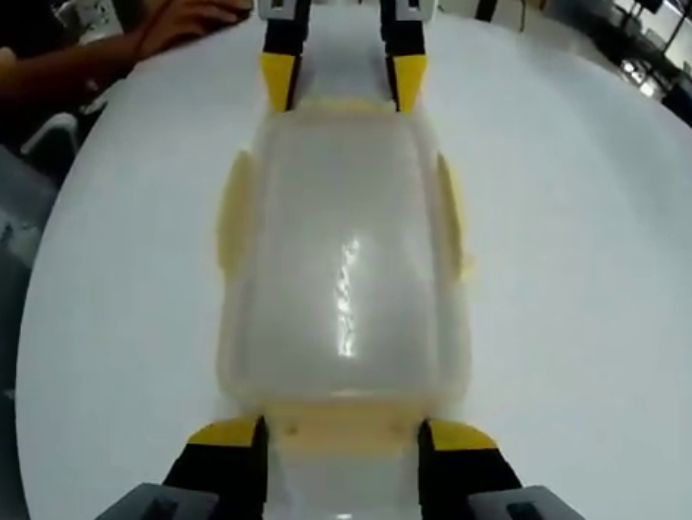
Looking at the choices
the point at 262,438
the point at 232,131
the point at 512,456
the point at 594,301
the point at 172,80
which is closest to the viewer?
the point at 262,438

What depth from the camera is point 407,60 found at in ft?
0.500

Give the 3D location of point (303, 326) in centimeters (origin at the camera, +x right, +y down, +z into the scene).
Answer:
(-1.8, 2.8, 12.8)

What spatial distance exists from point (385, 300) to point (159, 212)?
0.458ft

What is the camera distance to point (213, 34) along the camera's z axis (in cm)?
26.8

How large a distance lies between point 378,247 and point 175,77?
260mm

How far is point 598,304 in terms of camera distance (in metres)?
0.142

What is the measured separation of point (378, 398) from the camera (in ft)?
0.382

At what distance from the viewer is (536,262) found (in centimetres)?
15.2

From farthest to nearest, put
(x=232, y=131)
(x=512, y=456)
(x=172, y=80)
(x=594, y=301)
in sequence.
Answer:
(x=172, y=80) → (x=232, y=131) → (x=594, y=301) → (x=512, y=456)

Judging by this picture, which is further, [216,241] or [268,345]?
[216,241]

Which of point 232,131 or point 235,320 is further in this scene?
point 232,131

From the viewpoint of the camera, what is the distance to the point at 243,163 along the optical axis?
0.564 feet

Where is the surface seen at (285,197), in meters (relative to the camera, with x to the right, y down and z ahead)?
(-0.030, -0.032, 0.155)

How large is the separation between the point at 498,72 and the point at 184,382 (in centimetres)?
34.7

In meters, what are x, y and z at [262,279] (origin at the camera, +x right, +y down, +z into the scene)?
(-0.038, 0.009, 0.137)

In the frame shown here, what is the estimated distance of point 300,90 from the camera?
0.206m

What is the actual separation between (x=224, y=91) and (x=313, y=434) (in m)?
0.243

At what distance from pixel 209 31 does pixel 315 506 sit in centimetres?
44.1

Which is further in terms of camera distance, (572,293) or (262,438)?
(572,293)

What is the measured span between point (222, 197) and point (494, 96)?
0.226 meters

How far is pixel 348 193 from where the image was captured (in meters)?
0.156

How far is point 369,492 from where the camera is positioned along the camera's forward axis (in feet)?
0.344
